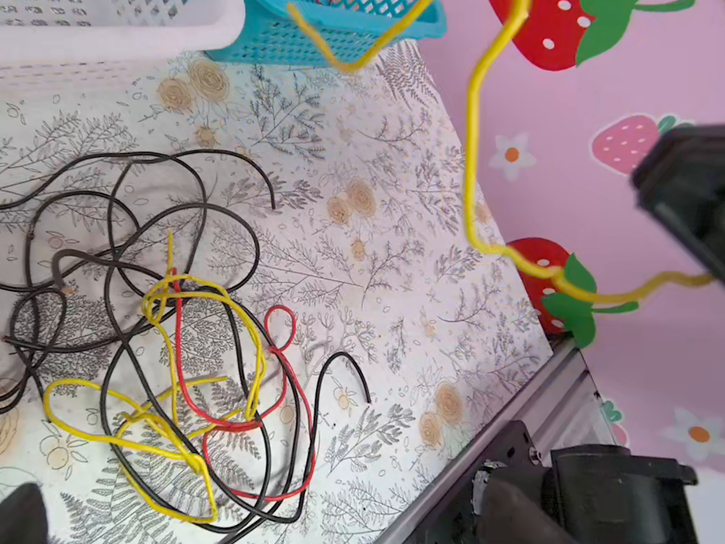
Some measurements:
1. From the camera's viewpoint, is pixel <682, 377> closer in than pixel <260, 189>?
no
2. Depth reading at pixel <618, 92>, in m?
0.607
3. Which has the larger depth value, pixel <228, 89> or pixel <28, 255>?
pixel <228, 89>
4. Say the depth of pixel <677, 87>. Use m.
0.576
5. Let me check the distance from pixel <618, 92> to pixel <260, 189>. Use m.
0.458
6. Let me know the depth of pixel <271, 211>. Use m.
0.384
